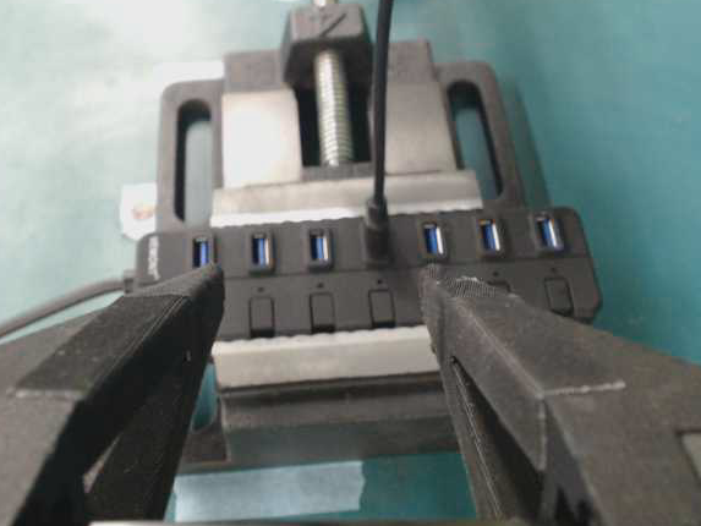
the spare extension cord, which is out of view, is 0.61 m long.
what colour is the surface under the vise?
it's a teal green.

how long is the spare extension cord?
the spare extension cord is 0.61 m long.

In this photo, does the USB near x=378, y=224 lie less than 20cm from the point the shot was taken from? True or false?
False

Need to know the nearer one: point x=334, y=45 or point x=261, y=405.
Point x=261, y=405

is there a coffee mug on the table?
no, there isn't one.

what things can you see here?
a usb hub, a metal vise, cables, tape and two gripper fingers

